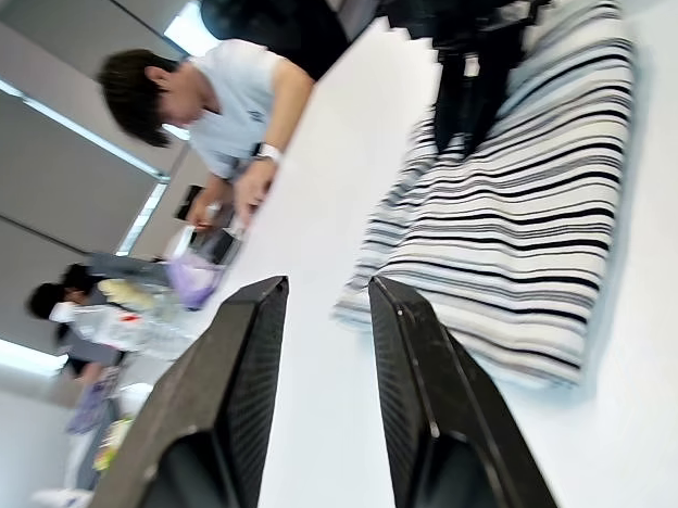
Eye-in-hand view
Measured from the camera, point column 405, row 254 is 0.247 m away.
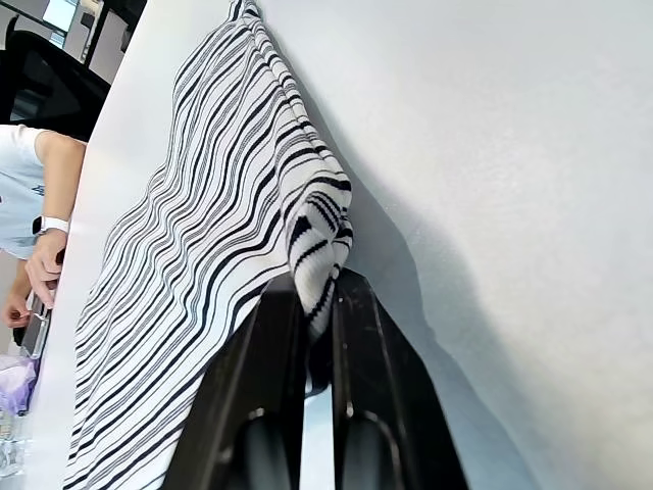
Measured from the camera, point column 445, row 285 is 0.087 m away.
